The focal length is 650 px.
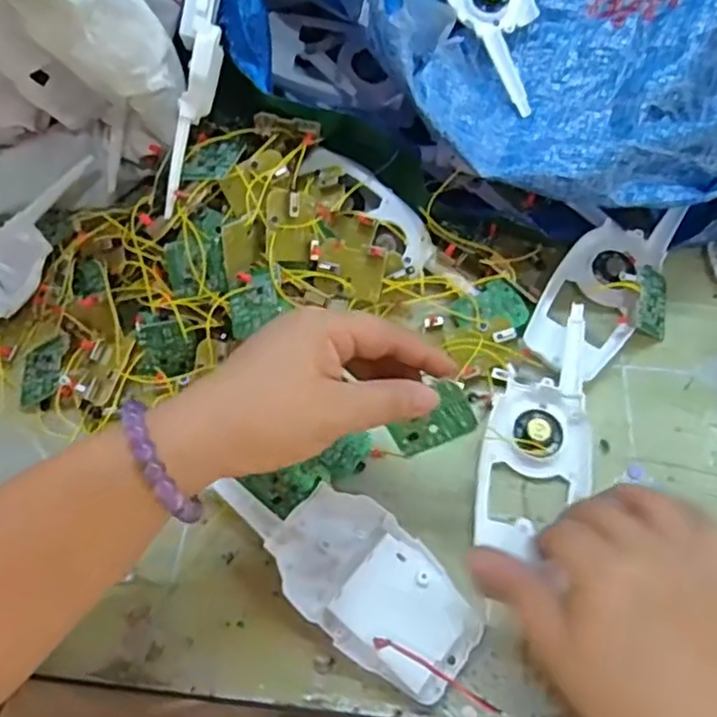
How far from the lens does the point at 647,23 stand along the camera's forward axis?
15.35 inches

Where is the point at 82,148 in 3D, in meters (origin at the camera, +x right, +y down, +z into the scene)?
(-0.196, -0.150, 0.460)

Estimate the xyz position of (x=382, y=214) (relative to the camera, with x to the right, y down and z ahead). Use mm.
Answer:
(16, -95, 423)

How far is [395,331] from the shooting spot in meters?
0.302

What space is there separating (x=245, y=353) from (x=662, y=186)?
10.35 inches

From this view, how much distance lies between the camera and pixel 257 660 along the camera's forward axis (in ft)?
1.120

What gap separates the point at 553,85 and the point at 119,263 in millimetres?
302

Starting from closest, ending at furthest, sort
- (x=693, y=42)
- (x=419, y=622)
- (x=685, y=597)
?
1. (x=685, y=597)
2. (x=419, y=622)
3. (x=693, y=42)

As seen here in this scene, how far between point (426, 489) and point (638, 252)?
20.9cm

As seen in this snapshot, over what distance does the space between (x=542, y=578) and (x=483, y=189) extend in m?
0.273

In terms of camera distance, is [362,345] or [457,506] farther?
[457,506]

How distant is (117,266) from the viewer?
417 mm

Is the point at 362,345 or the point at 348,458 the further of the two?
the point at 348,458

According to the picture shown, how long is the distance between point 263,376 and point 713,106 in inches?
12.81

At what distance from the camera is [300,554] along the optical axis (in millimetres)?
355

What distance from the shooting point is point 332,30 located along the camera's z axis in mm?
451

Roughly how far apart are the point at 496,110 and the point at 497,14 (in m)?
0.068

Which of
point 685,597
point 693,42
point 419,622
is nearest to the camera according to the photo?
point 685,597

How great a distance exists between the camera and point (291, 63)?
43.8 centimetres

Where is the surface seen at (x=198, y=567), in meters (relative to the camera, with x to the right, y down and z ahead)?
(-0.086, 0.112, 0.364)

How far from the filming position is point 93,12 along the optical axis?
30.8cm

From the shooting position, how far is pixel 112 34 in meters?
0.325
